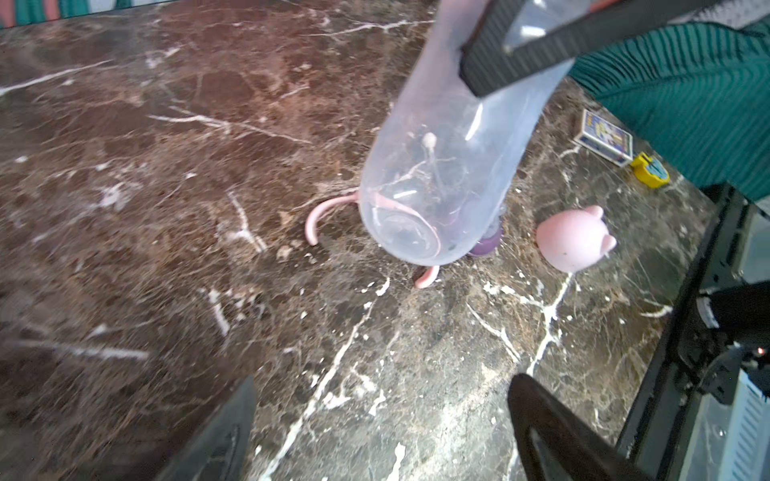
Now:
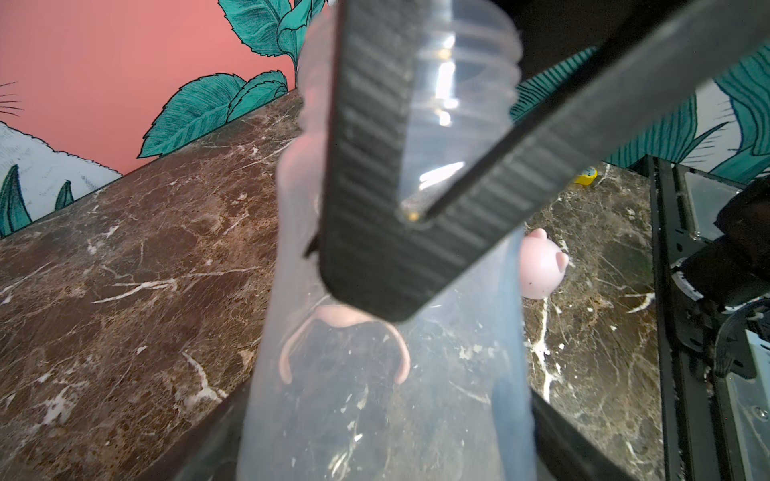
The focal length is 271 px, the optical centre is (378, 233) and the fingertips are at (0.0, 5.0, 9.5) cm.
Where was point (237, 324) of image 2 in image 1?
[281, 187]
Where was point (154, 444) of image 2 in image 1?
[195, 258]
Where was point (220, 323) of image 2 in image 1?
[266, 180]
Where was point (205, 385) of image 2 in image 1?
[245, 228]
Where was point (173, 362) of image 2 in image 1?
[219, 197]
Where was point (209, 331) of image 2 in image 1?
[255, 183]
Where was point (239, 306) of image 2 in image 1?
[285, 172]
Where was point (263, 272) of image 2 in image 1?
[313, 149]
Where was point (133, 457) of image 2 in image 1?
[176, 261]
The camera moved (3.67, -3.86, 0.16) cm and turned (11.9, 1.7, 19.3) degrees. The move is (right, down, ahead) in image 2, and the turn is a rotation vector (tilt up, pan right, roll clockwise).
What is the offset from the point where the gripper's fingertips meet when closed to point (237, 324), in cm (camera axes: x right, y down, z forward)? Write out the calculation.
Same point in image 1: (281, 187)
Lens distortion: small, but non-square pixels can throw off triangulation
Estimated depth: about 28.3 cm
Right of the camera: about -14.8 cm
Down from the camera: about 9.0 cm
From the fingertips = (right, down, depth) - fingertips = (-14.8, 9.0, 28.3) - (0.0, 5.0, 9.5) = (-14.8, 4.0, 18.8) cm
Between the fingers? no
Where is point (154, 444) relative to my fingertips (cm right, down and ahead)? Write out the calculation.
Same point in image 1: (195, 258)
Lens distortion: small, but non-square pixels can throw off triangulation
Estimated depth: about 22.0 cm
Right of the camera: about -18.2 cm
Down from the camera: about 16.2 cm
From the fingertips = (right, down, depth) - fingertips = (-18.2, 16.2, 22.0) - (0.0, 5.0, 9.5) = (-18.2, 11.2, 12.5) cm
Between the fingers? no
